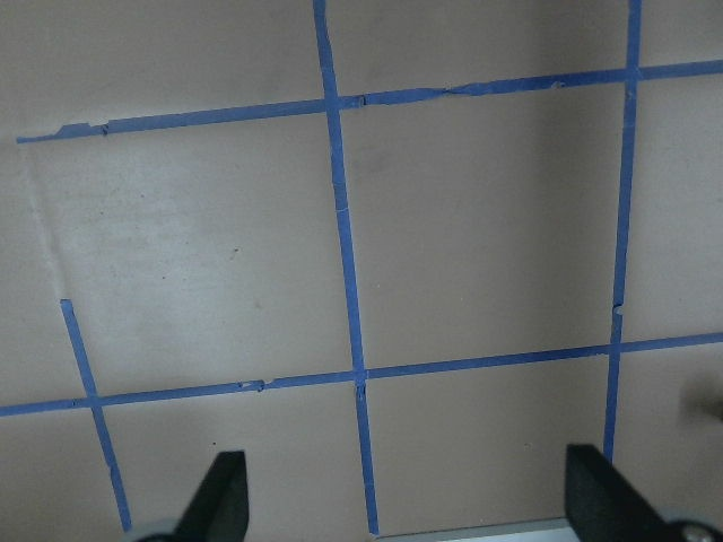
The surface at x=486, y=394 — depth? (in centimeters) 49.9 centimeters
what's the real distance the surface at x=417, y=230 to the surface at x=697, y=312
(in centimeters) 27.2 centimeters
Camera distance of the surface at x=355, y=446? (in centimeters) 51.2 centimeters
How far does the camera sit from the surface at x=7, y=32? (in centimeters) 39.0 centimeters
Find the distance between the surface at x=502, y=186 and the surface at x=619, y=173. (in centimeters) 9.9 centimeters
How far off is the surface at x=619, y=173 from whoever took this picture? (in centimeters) 43.8 centimeters
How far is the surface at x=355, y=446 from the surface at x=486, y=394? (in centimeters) 13.6 centimeters
